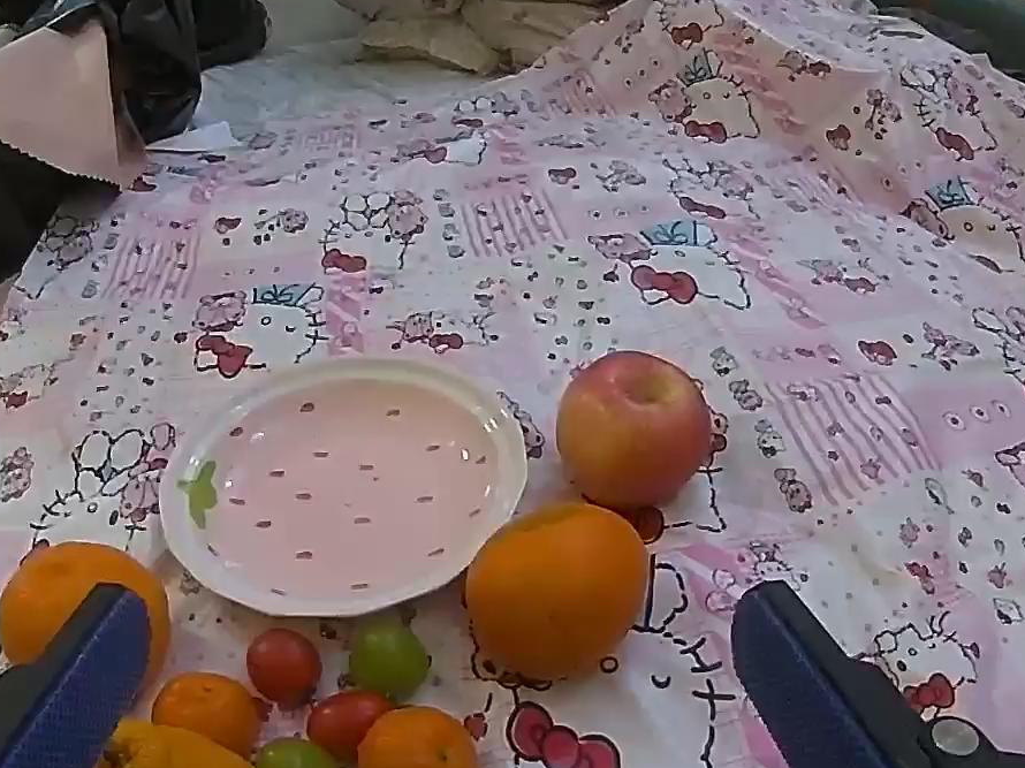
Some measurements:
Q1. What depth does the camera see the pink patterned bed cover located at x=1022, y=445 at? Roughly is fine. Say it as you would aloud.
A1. Thirty-three centimetres

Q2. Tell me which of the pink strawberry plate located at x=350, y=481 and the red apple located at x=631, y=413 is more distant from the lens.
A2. The pink strawberry plate

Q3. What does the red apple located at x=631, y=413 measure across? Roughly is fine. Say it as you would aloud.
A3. Eight centimetres

